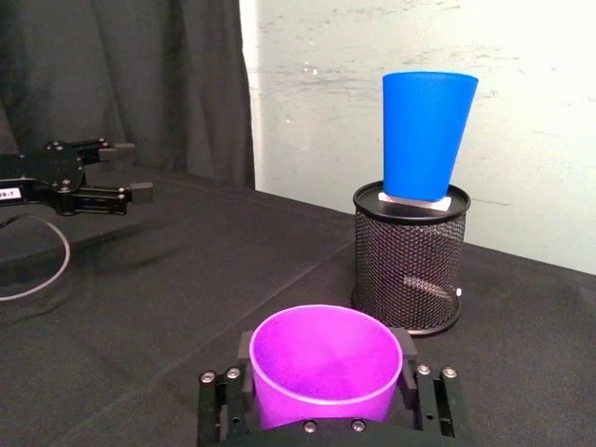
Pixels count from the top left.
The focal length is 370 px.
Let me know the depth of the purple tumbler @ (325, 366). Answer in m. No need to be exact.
0.17 metres
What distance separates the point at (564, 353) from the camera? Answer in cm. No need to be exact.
25 centimetres
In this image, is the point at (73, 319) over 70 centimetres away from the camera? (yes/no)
No
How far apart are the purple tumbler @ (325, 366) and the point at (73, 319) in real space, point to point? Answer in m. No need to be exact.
0.25 metres
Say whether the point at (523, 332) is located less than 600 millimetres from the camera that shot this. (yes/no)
Yes
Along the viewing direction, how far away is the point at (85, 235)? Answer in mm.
473 millimetres
